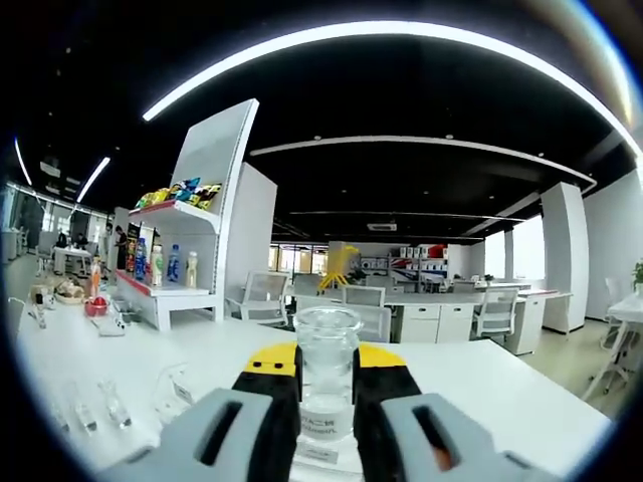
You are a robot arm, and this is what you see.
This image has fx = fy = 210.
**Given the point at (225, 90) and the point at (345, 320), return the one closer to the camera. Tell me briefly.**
Going with the point at (345, 320).

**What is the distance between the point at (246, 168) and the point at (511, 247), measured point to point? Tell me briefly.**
Roughly 654 cm in a straight line.

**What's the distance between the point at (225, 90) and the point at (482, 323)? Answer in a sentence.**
The distance is about 394 cm.

